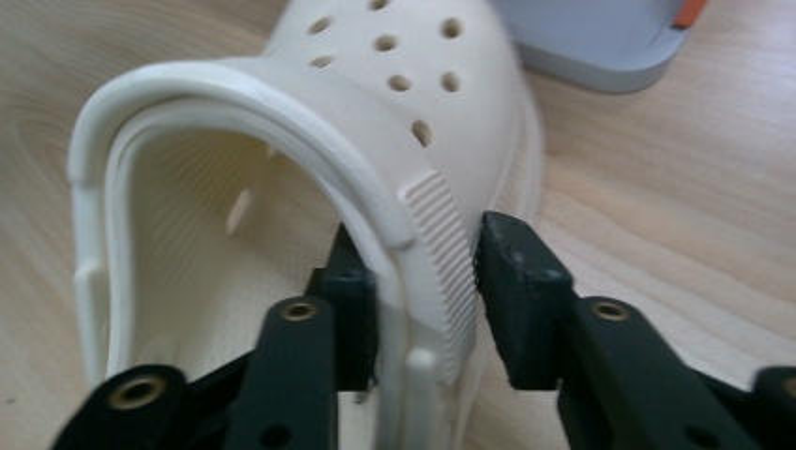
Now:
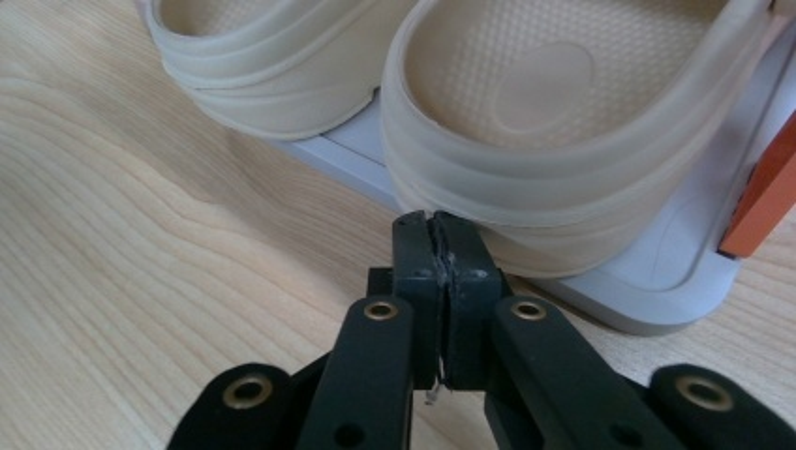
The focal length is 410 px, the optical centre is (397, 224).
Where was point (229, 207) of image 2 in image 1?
hidden
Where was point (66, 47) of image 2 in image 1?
out of view
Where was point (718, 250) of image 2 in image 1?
[672, 25]
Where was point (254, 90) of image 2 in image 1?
out of view
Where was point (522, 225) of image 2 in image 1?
out of view
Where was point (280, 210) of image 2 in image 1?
hidden
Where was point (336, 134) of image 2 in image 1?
out of view
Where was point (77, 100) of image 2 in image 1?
out of view
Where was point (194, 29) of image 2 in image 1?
out of view
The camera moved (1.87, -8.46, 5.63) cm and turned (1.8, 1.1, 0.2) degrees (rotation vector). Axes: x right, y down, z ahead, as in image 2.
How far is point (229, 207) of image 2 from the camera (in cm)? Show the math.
Same point in image 1: hidden, so can't triangulate
Estimated depth ≈ 17.6 cm
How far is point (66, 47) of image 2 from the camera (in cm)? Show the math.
Same point in image 1: out of view, so can't triangulate
Estimated depth ≈ 26.6 cm
